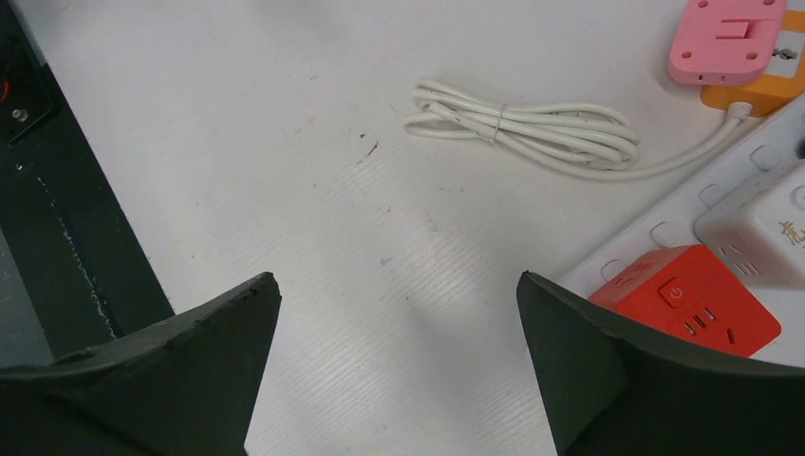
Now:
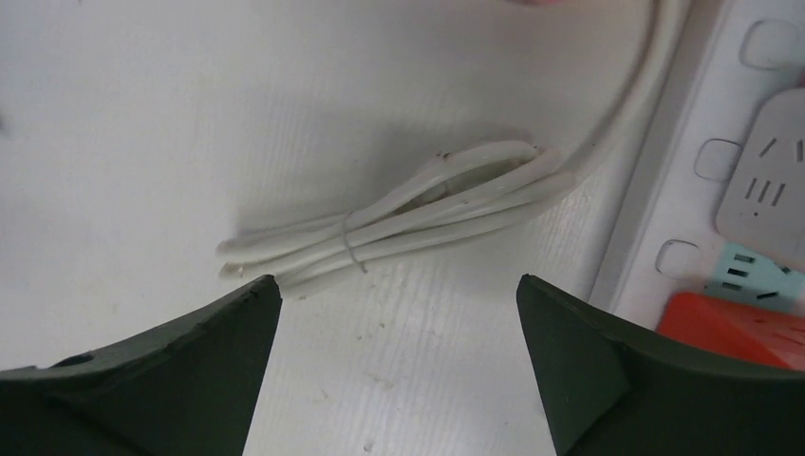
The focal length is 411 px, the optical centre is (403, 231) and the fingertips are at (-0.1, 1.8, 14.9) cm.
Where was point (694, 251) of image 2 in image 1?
[675, 233]
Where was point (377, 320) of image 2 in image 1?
[461, 185]
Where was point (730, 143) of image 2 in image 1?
[723, 190]
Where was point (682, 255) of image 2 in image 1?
[668, 231]
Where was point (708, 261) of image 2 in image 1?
[678, 245]
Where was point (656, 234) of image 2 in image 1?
[659, 216]
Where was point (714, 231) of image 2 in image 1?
[692, 231]
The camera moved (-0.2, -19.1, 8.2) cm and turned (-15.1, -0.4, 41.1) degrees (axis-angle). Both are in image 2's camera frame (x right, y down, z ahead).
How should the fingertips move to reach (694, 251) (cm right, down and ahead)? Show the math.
In image 1: (675, 233)
Lens distortion: small
Without the rotation = (675, 233) rotated by (15.1, 0.4, -41.1) degrees = (593, -72)
Disparity in y = -72 - 251 = -323 px
Pixels from centre = -72 - 231 = -303 px
Depth = (focal length * move down - pixels from centre * move ahead) / disparity = (411 * (-19.1) - (-303) * 8.2) / (-323) = (-7850.1 - (-2484.6)) / (-323) = -5365.5 / (-323) = 16.6 cm
Right of the camera = (x - centre x) * depth / focal length = (694 - 403) * 16.6 / 411 = 11.8 cm
Down from the camera = (y - centre y) * depth / focal length = (251 - 231) * 16.6 / 411 = 0.8 cm
Offset = (right, down, depth) - fingertips = (11.8, 0.8, 16.6) - (-0.1, 1.8, 14.9) = (11.9, -1.0, 1.7) cm
If I closed now, would that point be between the fingertips? no
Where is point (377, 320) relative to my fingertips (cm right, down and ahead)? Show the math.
In image 1: (461, 185)
Lens distortion: small
Without the rotation = (461, 185) rotated by (15.1, 0.4, -41.1) degrees = (381, 48)
Disparity in y = 48 - 320 = -272 px
Pixels from centre = 48 - 231 = -183 px
Depth = (focal length * move down - pixels from centre * move ahead) / disparity = (411 * (-19.1) - (-183) * 8.2) / (-272) = (-7850.1 - (-1500.6)) / (-272) = -6349.5 / (-272) = 23.3 cm
Right of the camera = (x - centre x) * depth / focal length = (377 - 403) * 23.3 / 411 = -1.5 cm
Down from the camera = (y - centre y) * depth / focal length = (320 - 231) * 23.3 / 411 = 5.0 cm
Offset = (right, down, depth) - fingertips = (-1.5, 5.0, 23.3) - (-0.1, 1.8, 14.9) = (-1.4, 3.2, 8.4) cm
If I closed now, would that point be between the fingertips? no
